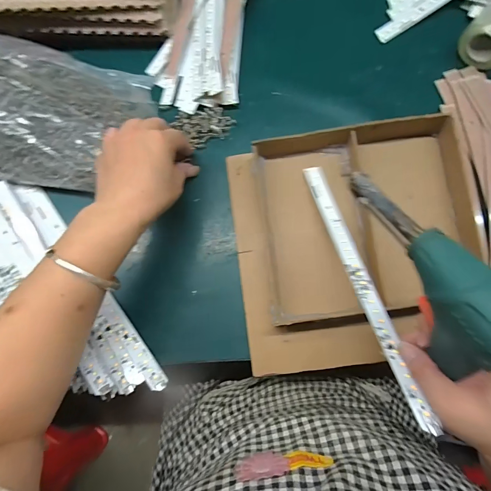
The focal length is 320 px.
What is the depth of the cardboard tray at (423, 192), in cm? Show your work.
Opposite edges: (266, 236), (474, 208)
Actual size ≈ 23.2 cm
Apparent size = √((474 - 266)² + (236 - 208)²) = 210 px
Distance from the camera = focal length · actual size / apparent size = 320 · 23.2 / 210 = 35.4 cm
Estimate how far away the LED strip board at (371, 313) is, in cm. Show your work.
Opposite edges: (308, 167), (434, 436)
Actual size ≈ 28.6 cm
Apparent size = √((434 - 308)² + (436 - 167)²) = 297 px
Distance from the camera = focal length · actual size / apparent size = 320 · 28.6 / 297 = 30.8 cm
